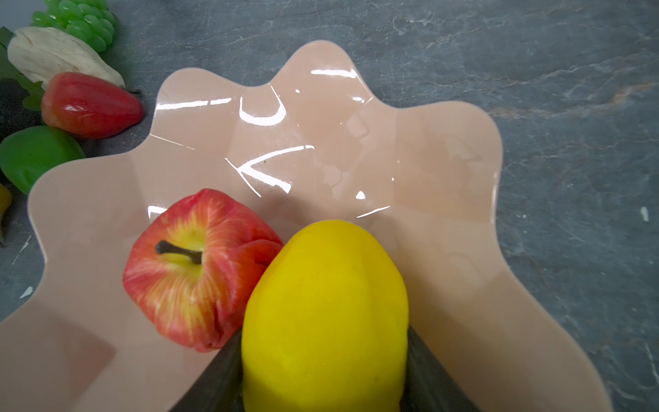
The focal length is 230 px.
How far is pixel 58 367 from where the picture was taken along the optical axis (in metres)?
0.114

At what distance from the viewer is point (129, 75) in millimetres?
286

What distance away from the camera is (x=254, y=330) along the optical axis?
0.071 meters

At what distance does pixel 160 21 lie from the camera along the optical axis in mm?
327

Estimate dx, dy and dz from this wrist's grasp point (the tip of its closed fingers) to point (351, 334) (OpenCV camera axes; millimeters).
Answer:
(9, -15, -28)

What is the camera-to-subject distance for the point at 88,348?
0.405 feet

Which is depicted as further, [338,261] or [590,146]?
[590,146]

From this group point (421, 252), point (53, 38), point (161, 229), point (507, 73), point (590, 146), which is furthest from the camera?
point (53, 38)

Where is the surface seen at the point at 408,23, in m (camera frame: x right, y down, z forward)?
(0.088, -0.173, 0.235)

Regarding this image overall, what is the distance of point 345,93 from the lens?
0.459 feet

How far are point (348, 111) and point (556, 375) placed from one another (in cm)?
13.6

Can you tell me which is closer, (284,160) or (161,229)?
(161,229)

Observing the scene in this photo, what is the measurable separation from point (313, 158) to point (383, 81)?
0.356 feet

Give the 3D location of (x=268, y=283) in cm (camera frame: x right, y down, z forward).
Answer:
(-1.8, 2.6, 7.9)

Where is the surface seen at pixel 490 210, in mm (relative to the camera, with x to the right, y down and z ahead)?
(70, 2, 95)

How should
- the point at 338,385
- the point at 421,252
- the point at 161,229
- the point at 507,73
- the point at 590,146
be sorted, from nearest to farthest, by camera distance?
the point at 338,385 < the point at 161,229 < the point at 421,252 < the point at 590,146 < the point at 507,73

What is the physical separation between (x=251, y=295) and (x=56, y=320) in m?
0.119

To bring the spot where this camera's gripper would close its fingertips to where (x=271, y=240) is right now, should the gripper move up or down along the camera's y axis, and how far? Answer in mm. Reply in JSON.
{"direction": "up", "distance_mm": 34}

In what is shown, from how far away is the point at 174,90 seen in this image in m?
0.153

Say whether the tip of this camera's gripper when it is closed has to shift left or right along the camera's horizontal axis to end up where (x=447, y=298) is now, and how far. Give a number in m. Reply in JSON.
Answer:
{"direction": "right", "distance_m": 0.057}

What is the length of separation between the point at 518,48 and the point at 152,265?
0.299m

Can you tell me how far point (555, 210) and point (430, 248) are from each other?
9.9cm

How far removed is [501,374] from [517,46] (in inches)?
9.63

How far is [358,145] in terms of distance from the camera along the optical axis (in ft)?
0.475

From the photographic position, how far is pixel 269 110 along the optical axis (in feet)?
0.528

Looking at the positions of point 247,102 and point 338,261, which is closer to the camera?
point 338,261

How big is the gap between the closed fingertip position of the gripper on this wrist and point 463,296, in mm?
63
